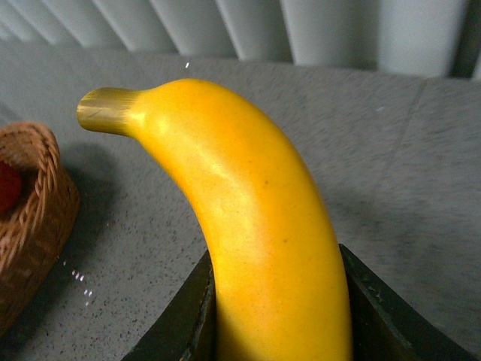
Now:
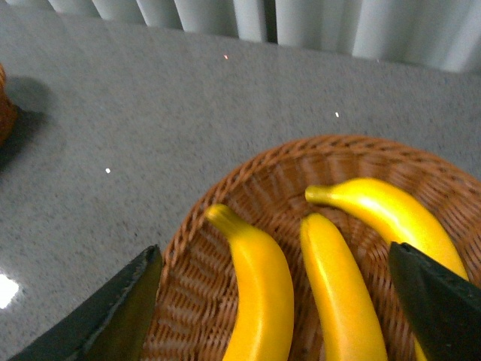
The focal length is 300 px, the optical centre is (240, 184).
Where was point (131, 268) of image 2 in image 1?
on the gripper
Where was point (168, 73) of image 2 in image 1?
hidden
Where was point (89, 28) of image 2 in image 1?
[162, 70]
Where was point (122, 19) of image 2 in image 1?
[202, 52]
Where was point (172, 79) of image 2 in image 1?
hidden
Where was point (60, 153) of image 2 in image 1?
[125, 279]
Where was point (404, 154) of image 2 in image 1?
out of view
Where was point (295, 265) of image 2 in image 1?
out of view
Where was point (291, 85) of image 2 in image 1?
out of view
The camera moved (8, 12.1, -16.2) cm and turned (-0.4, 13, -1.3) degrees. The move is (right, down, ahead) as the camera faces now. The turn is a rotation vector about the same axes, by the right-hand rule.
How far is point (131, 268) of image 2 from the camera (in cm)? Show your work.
Same point in image 1: it moves with the camera, so can't triangulate
Estimated depth ≈ 8.3 cm
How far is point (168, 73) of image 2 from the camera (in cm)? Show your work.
Same point in image 1: hidden, so can't triangulate
Estimated depth ≈ 45.6 cm
